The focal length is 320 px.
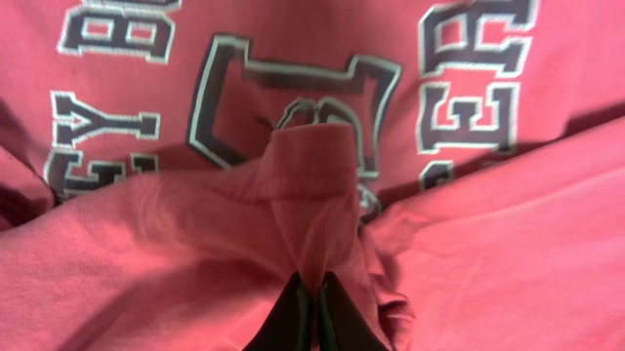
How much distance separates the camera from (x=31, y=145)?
0.14 meters

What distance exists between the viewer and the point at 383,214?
0.508 feet

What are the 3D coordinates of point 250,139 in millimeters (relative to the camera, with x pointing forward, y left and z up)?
(148, 30, 17)

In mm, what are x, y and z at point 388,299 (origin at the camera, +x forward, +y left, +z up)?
(155, -36, -61)

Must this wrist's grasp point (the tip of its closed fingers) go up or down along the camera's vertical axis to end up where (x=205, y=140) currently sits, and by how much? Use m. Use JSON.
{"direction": "up", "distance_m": 0.050}

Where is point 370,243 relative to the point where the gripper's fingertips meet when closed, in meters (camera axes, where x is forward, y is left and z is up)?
(0.058, -0.028, 0.001)

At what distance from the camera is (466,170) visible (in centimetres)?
16.0

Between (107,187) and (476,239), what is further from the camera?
(476,239)

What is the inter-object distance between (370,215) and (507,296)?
0.09 metres

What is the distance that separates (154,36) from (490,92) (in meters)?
0.16

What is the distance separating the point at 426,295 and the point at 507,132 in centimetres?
9.4

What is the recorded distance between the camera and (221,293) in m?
0.14

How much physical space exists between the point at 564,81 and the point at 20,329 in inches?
11.24

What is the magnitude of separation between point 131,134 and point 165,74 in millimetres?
31

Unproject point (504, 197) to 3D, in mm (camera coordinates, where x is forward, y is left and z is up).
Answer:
(159, -96, -11)

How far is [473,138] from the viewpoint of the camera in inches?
6.27

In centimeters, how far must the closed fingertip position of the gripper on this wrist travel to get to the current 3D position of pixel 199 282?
7.3

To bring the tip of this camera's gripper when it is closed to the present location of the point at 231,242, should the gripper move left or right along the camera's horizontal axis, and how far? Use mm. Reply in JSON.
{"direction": "left", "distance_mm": 36}

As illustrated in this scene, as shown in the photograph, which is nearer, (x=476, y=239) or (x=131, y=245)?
(x=131, y=245)

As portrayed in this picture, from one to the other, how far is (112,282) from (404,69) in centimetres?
16.8

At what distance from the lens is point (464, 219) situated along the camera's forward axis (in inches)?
6.32

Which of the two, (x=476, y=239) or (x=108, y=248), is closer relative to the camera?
(x=108, y=248)

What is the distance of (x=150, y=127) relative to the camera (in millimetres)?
143

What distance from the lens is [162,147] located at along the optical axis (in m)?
0.14

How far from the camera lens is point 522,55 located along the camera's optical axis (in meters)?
0.16
